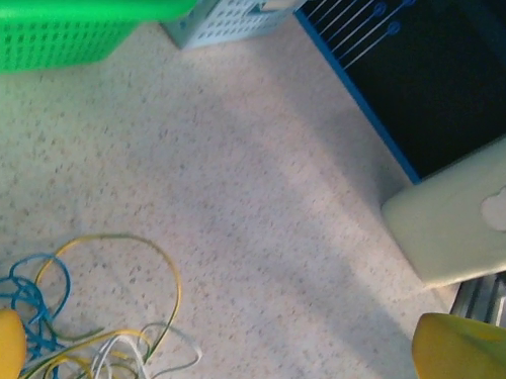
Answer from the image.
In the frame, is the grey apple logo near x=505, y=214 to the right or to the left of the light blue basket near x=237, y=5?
Right.
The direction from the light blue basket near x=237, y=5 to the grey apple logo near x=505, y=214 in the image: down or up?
Down.
